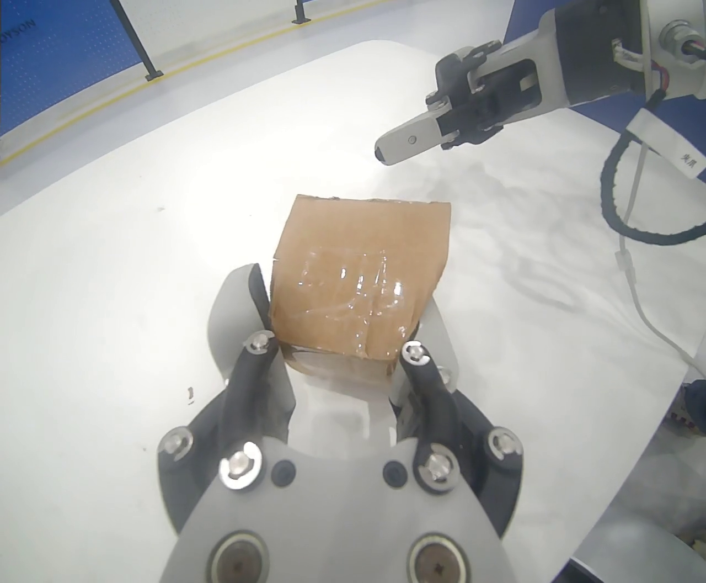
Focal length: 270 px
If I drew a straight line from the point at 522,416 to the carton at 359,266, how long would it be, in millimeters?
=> about 143 mm
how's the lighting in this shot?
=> bright, a bit washed out
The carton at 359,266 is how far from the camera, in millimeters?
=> about 115 mm
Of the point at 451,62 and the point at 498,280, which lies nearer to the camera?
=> the point at 451,62
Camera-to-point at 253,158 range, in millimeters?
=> about 311 mm
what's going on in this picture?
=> a robot gripper is holding a taped brown cardboard box over a white table, with another robot arm reaching in from the upper right.
